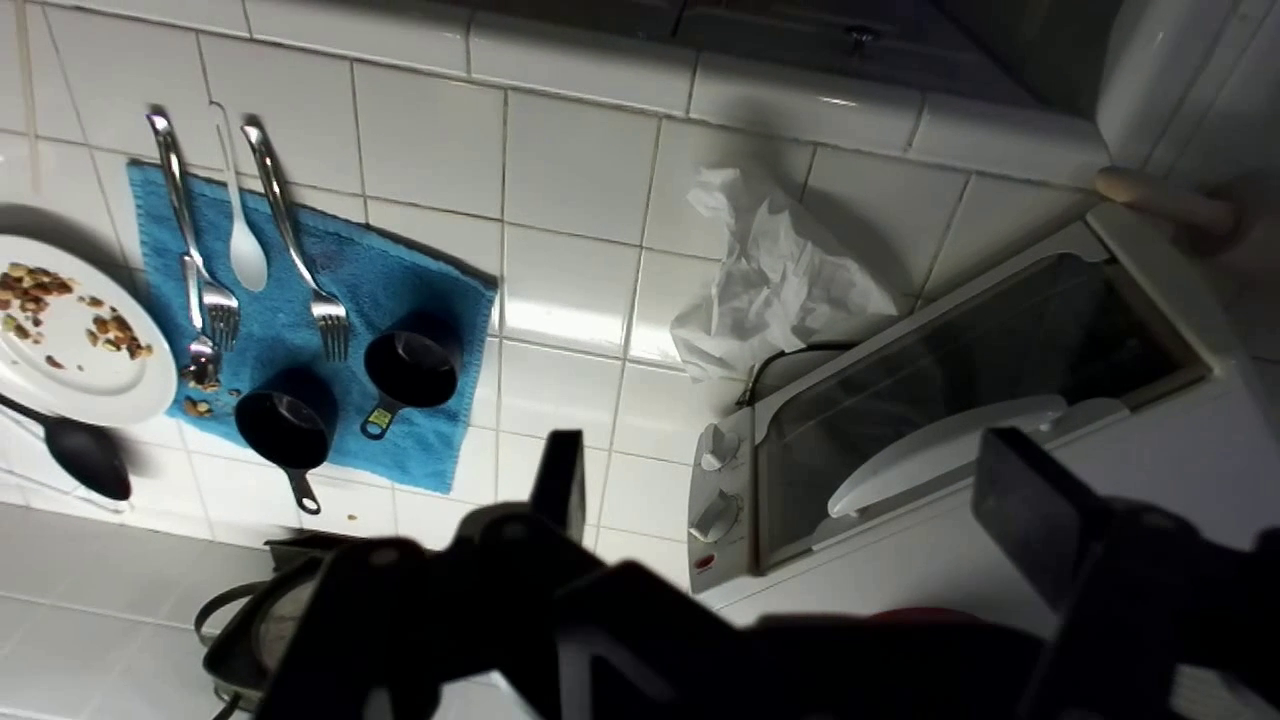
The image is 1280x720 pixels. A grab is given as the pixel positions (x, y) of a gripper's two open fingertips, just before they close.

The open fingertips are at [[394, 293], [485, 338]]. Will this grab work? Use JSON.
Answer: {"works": false, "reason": "slips"}

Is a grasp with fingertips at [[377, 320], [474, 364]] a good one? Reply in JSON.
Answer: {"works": true}

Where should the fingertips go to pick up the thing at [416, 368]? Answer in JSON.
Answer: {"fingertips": [[379, 319], [471, 370]]}

